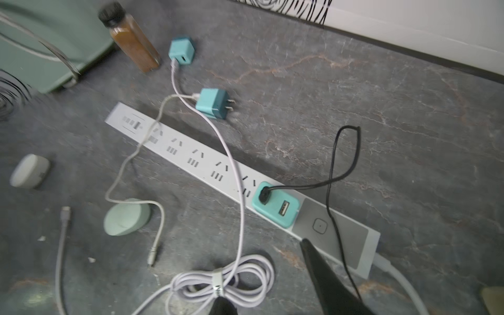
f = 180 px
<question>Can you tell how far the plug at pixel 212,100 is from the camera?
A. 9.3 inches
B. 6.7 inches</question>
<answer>A</answer>
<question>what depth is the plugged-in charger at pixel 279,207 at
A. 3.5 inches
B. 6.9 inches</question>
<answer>B</answer>
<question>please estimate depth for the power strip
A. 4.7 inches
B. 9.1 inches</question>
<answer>B</answer>
